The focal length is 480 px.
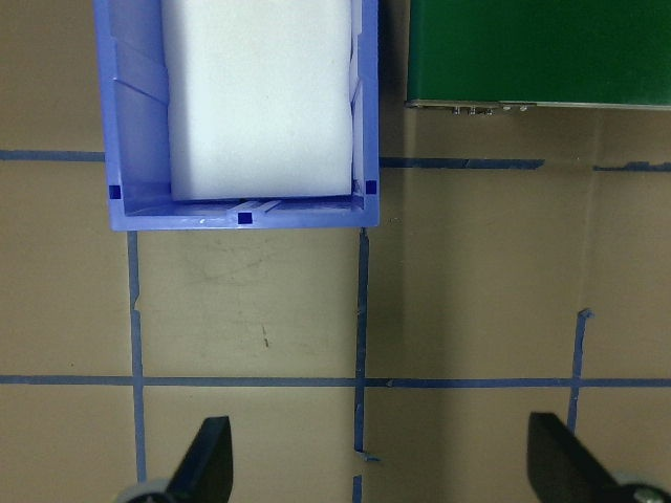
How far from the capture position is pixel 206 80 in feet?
1.464

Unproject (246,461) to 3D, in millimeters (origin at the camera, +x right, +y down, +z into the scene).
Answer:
(-104, 235, 542)

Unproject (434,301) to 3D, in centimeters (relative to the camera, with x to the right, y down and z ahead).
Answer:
(10.1, 5.3, 51.7)

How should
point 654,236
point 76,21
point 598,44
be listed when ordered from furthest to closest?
point 654,236 > point 76,21 > point 598,44

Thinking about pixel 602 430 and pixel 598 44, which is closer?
pixel 598 44

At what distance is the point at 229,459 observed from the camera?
140 millimetres

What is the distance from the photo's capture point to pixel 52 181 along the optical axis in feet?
1.611

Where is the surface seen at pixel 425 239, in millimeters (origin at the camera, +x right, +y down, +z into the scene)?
(89, -13, 507)

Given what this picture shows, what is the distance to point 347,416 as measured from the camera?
53.6cm

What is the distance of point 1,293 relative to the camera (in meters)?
0.508

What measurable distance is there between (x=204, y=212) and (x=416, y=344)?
270mm

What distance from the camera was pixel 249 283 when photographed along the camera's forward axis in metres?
0.511

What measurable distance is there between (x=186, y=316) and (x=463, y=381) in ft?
1.012

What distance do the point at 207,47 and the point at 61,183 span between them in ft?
0.674

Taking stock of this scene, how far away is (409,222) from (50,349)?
40.5 cm

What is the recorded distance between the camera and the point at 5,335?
0.515m

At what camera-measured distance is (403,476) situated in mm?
548

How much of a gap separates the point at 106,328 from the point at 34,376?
0.099 m

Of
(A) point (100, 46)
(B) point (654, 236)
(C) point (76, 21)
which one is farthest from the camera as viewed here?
(B) point (654, 236)

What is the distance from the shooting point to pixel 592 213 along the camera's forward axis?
50.6 centimetres

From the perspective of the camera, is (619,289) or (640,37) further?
(619,289)

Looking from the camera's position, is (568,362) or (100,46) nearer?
(100,46)

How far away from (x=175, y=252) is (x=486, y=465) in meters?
0.417
